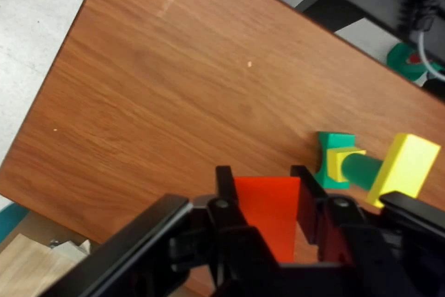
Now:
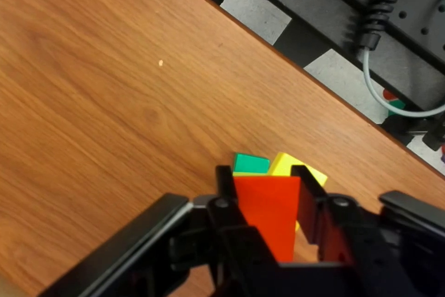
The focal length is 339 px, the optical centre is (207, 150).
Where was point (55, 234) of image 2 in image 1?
hidden
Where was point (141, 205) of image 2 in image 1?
hidden
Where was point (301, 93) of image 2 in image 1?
[369, 75]
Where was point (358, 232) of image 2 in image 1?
on the gripper
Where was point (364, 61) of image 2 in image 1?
[418, 41]
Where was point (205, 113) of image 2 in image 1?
[291, 102]
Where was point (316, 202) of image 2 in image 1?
on the gripper
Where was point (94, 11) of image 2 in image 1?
[187, 26]
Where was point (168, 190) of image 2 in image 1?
[266, 170]
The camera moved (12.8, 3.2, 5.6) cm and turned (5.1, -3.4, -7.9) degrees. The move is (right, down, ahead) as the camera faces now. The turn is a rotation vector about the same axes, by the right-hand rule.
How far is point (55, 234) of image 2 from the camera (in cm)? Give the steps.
In image 1: hidden, so can't triangulate
Depth by eye: about 34.9 cm
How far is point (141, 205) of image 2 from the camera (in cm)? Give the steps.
In image 1: hidden, so can't triangulate
Depth by eye: about 34.4 cm
